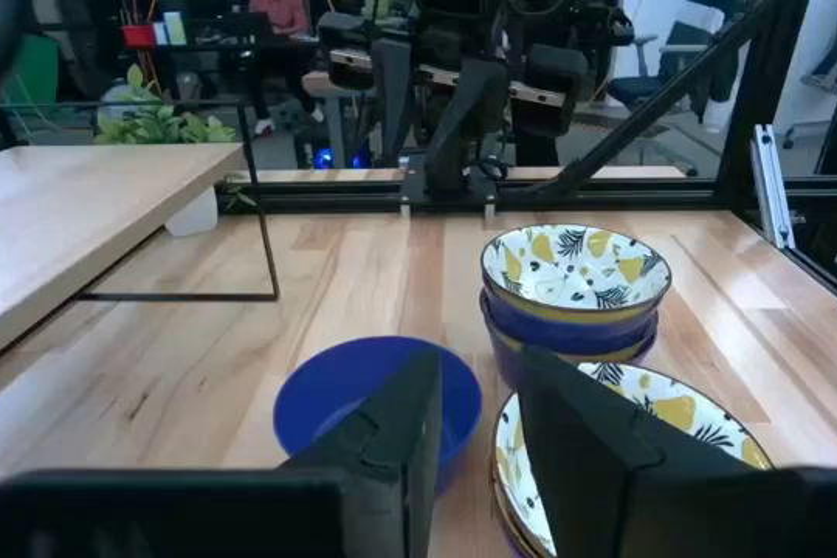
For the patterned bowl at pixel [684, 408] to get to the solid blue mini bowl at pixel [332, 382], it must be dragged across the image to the left.
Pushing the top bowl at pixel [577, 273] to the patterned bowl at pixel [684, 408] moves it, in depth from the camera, closer
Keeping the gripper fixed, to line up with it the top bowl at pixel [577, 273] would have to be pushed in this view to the left.
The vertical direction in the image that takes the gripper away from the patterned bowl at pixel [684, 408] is up.
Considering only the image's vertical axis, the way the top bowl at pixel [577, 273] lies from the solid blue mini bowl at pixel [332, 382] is up.
